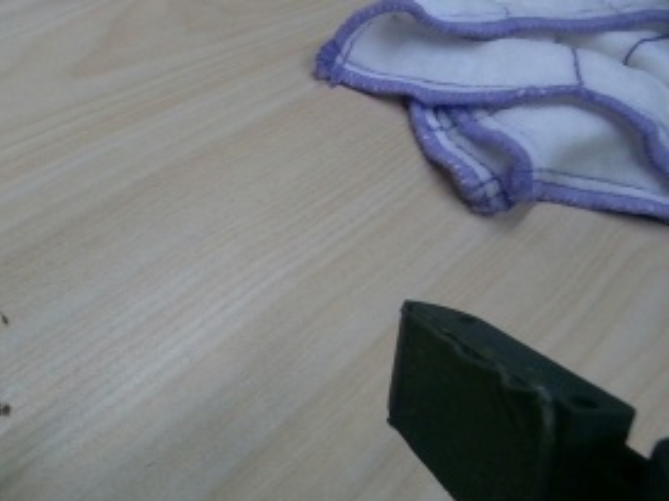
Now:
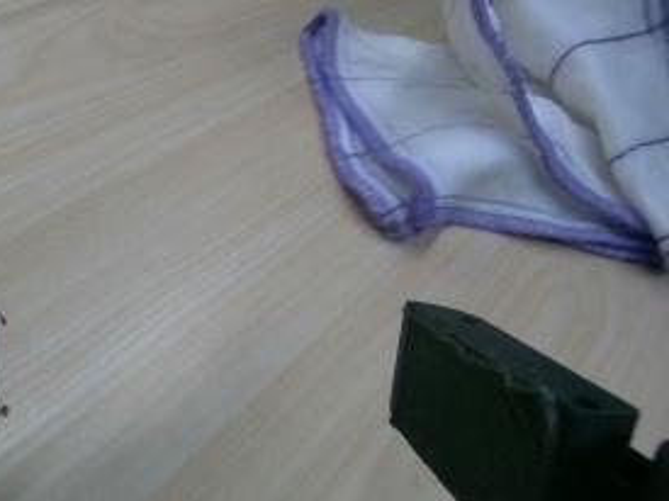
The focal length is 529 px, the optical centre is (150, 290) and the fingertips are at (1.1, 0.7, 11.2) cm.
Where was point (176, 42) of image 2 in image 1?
[252, 14]
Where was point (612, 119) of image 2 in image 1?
out of view
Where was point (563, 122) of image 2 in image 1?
[665, 100]
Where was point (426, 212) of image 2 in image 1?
[522, 185]
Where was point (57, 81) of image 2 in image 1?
[136, 51]
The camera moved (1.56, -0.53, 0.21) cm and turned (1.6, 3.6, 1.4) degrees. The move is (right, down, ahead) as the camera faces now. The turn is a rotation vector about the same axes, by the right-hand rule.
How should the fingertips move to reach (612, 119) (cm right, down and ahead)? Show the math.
Match in image 1: out of view, so can't triangulate
Depth ≈ 20.6 cm
Right of the camera ≈ 18.2 cm
Down from the camera ≈ -6.8 cm
From the fingertips = (right, down, depth) − fingertips = (18.2, -6.8, 20.6) − (1.1, 0.7, 11.2) = (17.1, -7.5, 9.4) cm
If I closed now, would that point be between the fingertips? no
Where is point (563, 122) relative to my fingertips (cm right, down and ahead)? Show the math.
Match in image 1: (665, 100)
Lens distortion: small
Corrected for the turn = (665, 100) rotated by (-1.6, -3.6, -1.4) degrees = (595, 115)
Parallax in x = 595 − 563 = 32 px
Pixels from centre = 595 − 150 = 445 px
Depth = (focal length × move right − pixels from centre × move ahead) / parallax = (529 × 1.56 − 445 × 0.21) / 32 = (825.24 − 93.45) / 32 = 731.79 / 32 = 22.9 cm
Right of the camera ≈ 18.1 cm
Down from the camera ≈ -7.4 cm
From the fingertips = (right, down, depth) − fingertips = (18.1, -7.4, 22.9) − (1.1, 0.7, 11.2) = (17.0, -8.1, 11.7) cm
If I closed now, would that point be between the fingertips? no
